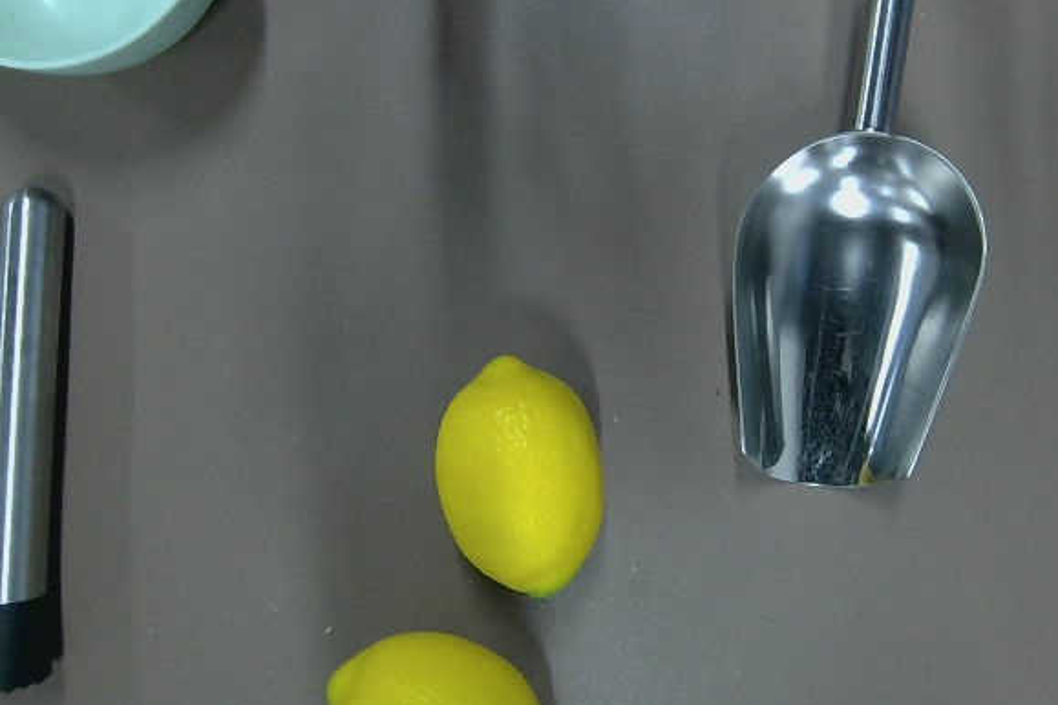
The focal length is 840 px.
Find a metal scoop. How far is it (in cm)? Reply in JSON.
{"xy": [863, 240], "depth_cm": 33.5}
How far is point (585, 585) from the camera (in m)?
0.363
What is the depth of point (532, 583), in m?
0.315
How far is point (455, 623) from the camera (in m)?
0.363
